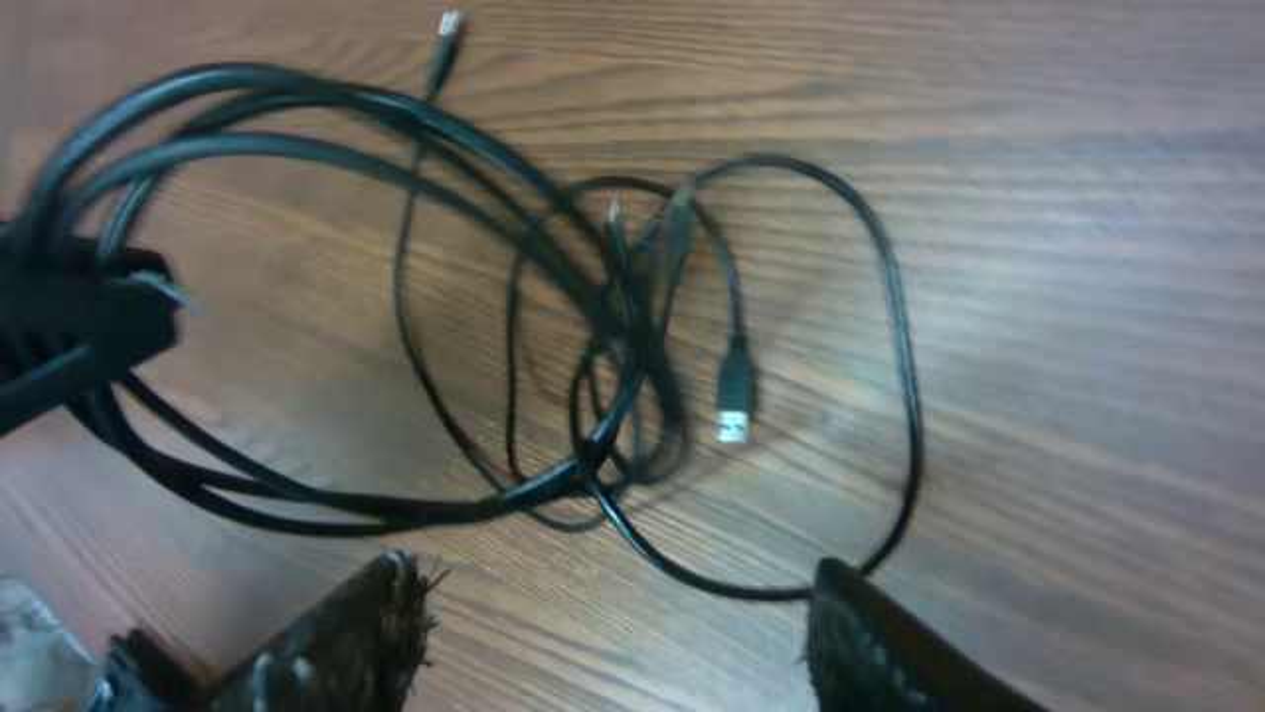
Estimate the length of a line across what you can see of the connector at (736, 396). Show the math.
Real size ≈ 4.7 cm
Opposite edges: (736, 337), (736, 442)
Size in pixels = 442 − 337 = 105 px
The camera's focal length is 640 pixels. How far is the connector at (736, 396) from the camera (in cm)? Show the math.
Depth = focal length × real size / size in pixels = 640 × 4.7 / 105 = 28.6 cm
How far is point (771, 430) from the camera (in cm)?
28.5
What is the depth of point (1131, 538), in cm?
22.3
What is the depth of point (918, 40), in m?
0.262
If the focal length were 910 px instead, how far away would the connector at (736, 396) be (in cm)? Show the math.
Depth = focal length × real size / size in pixels = 910 × 4.7 / 105 = 40.7 cm
